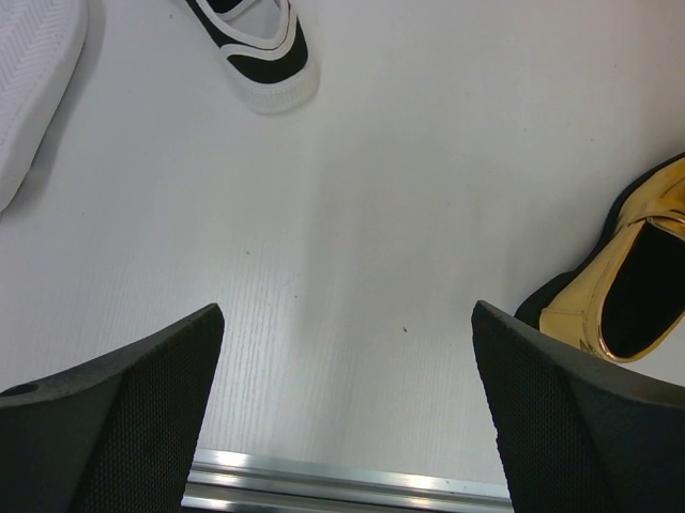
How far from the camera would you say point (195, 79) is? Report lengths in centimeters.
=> around 39.4 centimeters
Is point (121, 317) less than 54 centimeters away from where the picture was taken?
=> yep
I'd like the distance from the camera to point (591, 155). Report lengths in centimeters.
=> around 42.1 centimeters
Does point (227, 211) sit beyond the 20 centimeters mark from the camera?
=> yep
